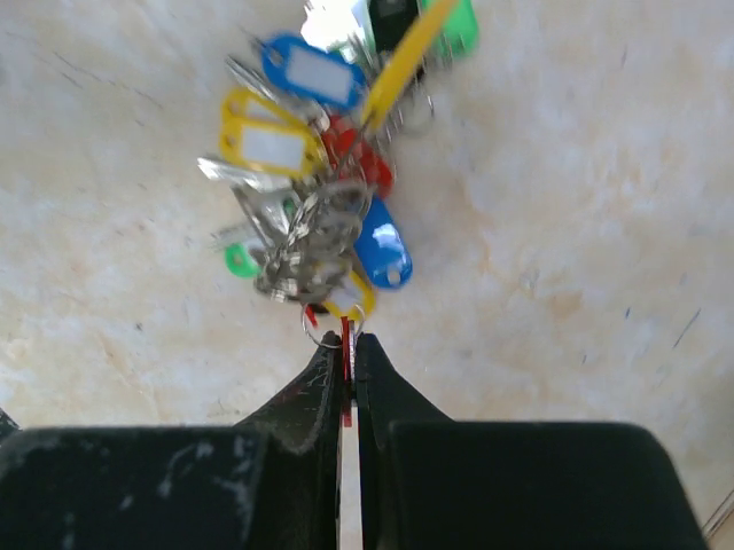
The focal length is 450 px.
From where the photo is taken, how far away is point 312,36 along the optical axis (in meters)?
0.202

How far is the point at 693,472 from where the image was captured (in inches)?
11.00

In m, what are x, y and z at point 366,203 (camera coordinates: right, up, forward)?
(0.000, 0.033, 0.198)

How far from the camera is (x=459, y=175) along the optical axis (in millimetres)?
223

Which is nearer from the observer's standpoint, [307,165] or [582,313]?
[307,165]

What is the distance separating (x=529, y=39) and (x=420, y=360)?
16.9 cm

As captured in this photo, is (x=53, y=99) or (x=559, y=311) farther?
(x=559, y=311)

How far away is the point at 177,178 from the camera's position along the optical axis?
0.694 ft

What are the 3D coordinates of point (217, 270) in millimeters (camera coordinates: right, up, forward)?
(-74, 4, 224)

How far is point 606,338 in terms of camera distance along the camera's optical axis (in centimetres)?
25.2

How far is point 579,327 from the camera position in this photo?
9.79 inches

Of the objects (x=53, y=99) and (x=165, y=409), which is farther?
(x=165, y=409)

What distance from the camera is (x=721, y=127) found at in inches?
9.04

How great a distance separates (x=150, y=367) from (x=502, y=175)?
8.09 inches

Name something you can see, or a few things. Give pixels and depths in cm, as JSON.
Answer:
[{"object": "red-tagged key", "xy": [345, 361], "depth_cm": 11.3}]

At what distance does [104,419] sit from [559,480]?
10.35 inches

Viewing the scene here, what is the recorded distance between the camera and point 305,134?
20.1cm

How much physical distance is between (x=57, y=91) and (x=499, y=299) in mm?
233
